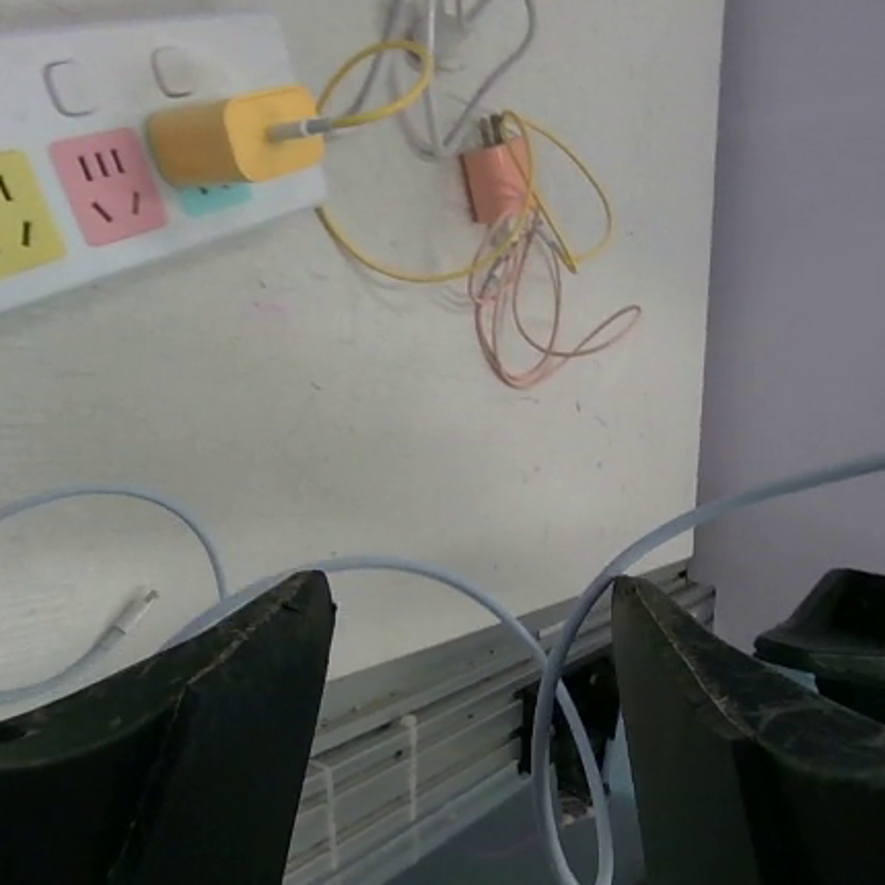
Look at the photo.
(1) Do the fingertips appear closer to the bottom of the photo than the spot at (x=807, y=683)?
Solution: no
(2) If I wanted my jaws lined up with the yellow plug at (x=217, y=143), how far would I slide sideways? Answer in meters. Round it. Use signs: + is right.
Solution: -0.09
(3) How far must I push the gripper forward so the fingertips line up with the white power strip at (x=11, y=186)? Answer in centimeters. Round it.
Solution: 15
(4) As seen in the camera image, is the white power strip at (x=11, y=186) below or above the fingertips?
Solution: above
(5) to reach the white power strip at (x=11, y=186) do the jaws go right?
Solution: no
